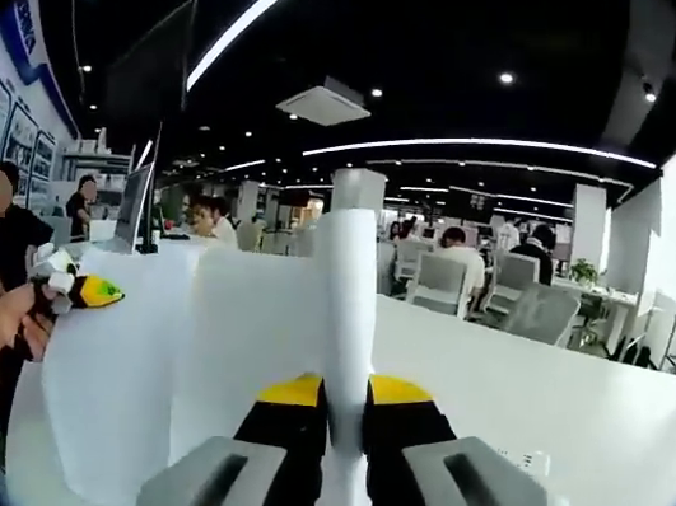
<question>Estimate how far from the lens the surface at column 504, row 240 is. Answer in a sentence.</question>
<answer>From the lens, the surface at column 504, row 240 is about 13.9 ft away.</answer>
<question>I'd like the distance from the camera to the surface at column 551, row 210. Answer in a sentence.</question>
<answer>The range from the camera to the surface at column 551, row 210 is 15.9 ft.</answer>
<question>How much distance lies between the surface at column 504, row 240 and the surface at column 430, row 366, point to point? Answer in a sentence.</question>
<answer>The estimated distance from the surface at column 430, row 366 to the surface at column 504, row 240 is 15.4 ft.</answer>
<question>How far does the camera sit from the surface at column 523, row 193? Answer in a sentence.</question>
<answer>From the viewpoint of this photo, the surface at column 523, row 193 is 17.0 ft away.</answer>
